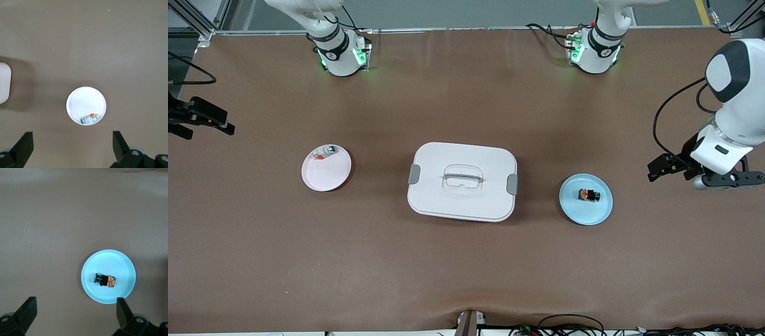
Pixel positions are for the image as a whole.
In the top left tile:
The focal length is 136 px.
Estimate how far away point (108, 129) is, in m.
0.652
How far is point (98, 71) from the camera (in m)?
0.623
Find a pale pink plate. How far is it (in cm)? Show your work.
Pixel: (84, 99)
Endpoints: (66, 106), (106, 106)
Span in the image = 106 − 66 = 40 px
Actual span ≈ 18.7 cm
Depth = focal length × actual span ÷ span in the image = 136 × 18.7 ÷ 40 = 63.6 cm
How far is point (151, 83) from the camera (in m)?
0.612
